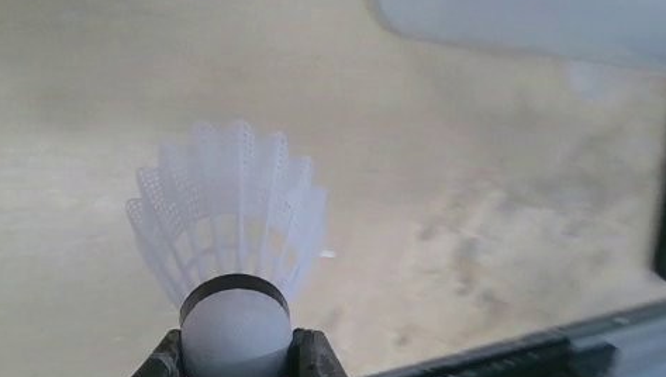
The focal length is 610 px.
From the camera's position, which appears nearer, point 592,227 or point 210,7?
point 210,7

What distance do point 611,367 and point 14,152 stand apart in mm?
591

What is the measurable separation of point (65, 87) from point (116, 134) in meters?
0.029

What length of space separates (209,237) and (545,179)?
1.175 ft

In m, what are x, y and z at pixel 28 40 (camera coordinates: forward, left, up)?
(0.230, 0.118, 0.057)

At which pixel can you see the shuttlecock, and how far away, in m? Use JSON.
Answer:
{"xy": [230, 214], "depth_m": 0.156}

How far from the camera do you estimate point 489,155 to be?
0.414m

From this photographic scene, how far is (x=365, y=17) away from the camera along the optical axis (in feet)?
1.054

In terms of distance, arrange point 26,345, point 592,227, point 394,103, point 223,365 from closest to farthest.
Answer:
point 223,365, point 26,345, point 394,103, point 592,227

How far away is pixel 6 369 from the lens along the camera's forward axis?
0.850 ft

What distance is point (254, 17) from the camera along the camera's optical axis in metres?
0.284

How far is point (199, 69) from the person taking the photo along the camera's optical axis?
0.901ft

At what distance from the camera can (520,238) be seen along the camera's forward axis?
1.526 feet

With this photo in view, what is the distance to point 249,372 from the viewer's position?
12.6 centimetres

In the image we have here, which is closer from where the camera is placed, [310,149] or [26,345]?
[26,345]

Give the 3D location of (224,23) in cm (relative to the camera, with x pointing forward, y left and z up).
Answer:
(27.6, 4.9, 7.4)

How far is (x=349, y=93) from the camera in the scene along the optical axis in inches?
12.99

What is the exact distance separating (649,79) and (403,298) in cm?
27.0
